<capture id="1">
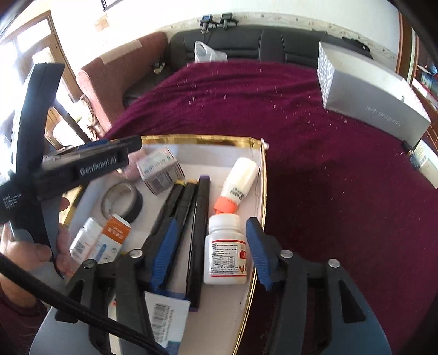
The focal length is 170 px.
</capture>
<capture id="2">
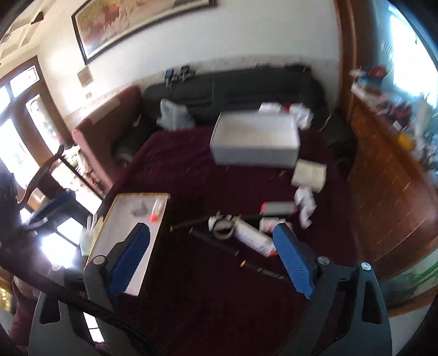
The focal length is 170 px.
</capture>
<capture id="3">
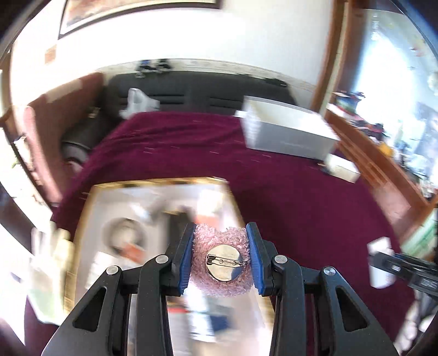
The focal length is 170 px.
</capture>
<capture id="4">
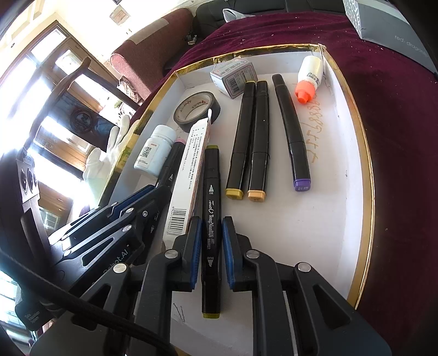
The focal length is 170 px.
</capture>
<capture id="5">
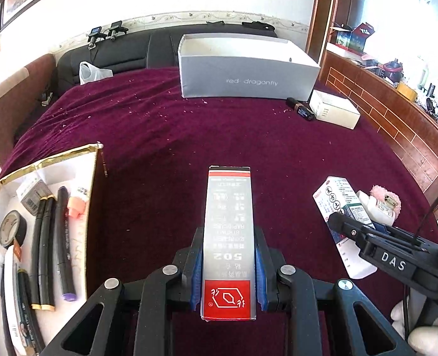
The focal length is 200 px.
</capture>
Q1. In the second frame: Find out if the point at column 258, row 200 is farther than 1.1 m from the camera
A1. No

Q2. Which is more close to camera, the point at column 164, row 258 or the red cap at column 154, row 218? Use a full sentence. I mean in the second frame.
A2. Of the point at column 164, row 258 and the red cap at column 154, row 218, nearest the camera position is the point at column 164, row 258.

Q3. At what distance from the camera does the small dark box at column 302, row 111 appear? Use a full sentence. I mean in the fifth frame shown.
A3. Judging by eye, the small dark box at column 302, row 111 is 0.347 m from the camera.

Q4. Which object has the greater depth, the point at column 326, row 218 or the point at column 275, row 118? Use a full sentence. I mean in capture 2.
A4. Of the two, the point at column 326, row 218 and the point at column 275, row 118, the farther is the point at column 275, row 118.

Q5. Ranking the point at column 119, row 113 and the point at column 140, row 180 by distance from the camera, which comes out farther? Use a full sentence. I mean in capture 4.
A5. Seen from the camera, of the point at column 119, row 113 and the point at column 140, row 180 the further one is the point at column 119, row 113.

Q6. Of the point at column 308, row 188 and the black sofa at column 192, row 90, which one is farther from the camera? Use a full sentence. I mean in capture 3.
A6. Of the pair the black sofa at column 192, row 90 and the point at column 308, row 188, the one farther out is the black sofa at column 192, row 90.

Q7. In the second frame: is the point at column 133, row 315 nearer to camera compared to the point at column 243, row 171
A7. Yes

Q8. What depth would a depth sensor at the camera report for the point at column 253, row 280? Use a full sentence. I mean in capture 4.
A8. The point at column 253, row 280 sits 0.063 m from the camera.

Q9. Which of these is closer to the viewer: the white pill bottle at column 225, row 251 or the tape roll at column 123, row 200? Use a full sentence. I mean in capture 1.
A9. Between the white pill bottle at column 225, row 251 and the tape roll at column 123, row 200, the one more in the foreground is the white pill bottle.

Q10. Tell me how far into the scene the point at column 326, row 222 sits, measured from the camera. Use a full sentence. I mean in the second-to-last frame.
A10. Measured from the camera, the point at column 326, row 222 is 0.095 m away.

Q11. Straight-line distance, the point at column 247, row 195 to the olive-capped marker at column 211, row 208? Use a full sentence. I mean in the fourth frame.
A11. The olive-capped marker at column 211, row 208 lies at a distance from the point at column 247, row 195 of about 0.032 m.

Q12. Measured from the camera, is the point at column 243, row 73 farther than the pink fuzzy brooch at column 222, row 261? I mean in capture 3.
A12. Yes

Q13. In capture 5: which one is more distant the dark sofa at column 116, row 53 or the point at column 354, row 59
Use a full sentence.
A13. Of the dark sofa at column 116, row 53 and the point at column 354, row 59, the more distant from the viewpoint is the dark sofa at column 116, row 53.

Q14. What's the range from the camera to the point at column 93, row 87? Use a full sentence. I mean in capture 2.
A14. Along the camera's viewing axis, the point at column 93, row 87 is 1.662 m out.

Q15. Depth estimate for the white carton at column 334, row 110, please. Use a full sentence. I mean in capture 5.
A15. The white carton at column 334, row 110 is at a depth of 0.328 m.

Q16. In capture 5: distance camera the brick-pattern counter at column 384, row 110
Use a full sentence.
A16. The depth of the brick-pattern counter at column 384, row 110 is 0.639 m.

